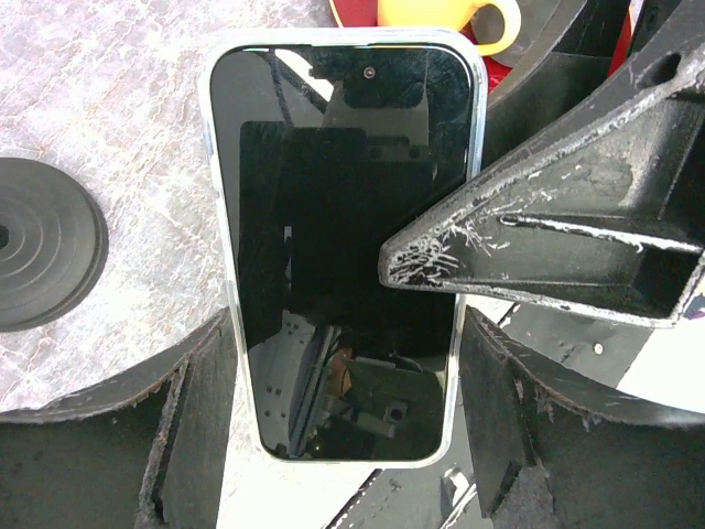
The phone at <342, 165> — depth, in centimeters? 11.7 centimeters
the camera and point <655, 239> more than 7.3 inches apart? no
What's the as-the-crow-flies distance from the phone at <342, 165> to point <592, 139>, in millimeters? 62 millimeters
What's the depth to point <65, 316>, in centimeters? 27.8 centimeters
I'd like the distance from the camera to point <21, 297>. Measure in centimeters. 26.0 centimeters
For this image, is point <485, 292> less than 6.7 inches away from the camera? yes
